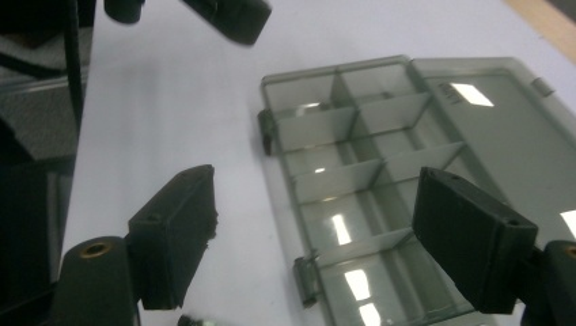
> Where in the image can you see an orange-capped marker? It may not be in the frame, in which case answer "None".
None
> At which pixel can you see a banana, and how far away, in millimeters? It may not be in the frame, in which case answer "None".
None
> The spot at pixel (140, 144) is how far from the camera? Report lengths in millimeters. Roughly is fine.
About 252 mm.
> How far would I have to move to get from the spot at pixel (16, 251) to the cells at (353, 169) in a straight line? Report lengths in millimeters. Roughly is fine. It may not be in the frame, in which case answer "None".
About 282 mm.
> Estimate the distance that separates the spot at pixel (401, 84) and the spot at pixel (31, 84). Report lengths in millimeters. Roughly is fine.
About 1605 mm.
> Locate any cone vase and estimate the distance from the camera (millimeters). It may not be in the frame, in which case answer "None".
None
